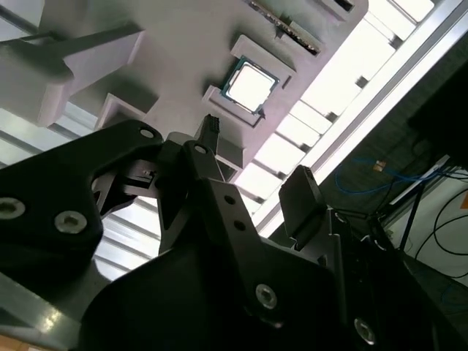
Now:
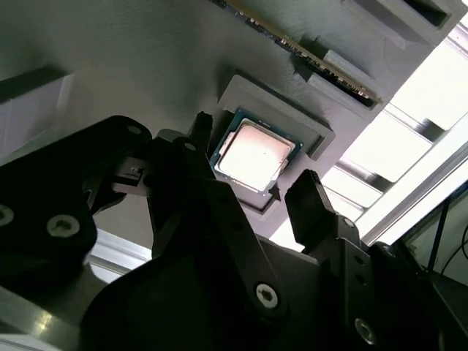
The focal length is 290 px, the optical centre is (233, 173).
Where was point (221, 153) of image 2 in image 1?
[230, 83]
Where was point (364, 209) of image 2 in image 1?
[320, 135]
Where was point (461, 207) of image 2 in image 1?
[432, 195]
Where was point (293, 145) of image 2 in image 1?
[273, 80]
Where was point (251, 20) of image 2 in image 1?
[252, 3]
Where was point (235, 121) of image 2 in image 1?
[240, 64]
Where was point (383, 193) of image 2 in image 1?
[332, 123]
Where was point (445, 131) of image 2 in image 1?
[368, 81]
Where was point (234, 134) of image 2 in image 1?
[239, 71]
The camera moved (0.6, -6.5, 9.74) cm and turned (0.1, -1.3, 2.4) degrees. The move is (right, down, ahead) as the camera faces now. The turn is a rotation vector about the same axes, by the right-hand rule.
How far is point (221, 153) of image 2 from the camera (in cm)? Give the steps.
Same point in image 1: (230, 83)
Lens distortion: small
Without the rotation = (230, 83) rotated by (-0.1, 1.3, -2.4) degrees = (233, 84)
Parallax in y = 84 - 153 = -69 px
Pixels from centre = 84 - 173 = -89 px
Depth = (focal length × move down - pixels from centre × move ahead) / parallax = (290 × (-6.5) - (-89) × 9.74) / (-69) = (-1885 - (-866.86)) / (-69) = -1018.14 / (-69) = 14.8 cm
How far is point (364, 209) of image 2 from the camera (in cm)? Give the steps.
Same point in image 1: (320, 135)
Lens distortion: small
Without the rotation = (320, 135) rotated by (-0.1, 1.3, -2.4) degrees = (326, 131)
Parallax in y = 131 - 209 = -78 px
Pixels from centre = 131 - 173 = -42 px
Depth = (focal length × move down - pixels from centre × move ahead) / parallax = (290 × (-6.5) - (-42) × 9.74) / (-78) = (-1885 - (-409.08)) / (-78) = -1475.92 / (-78) = 18.9 cm
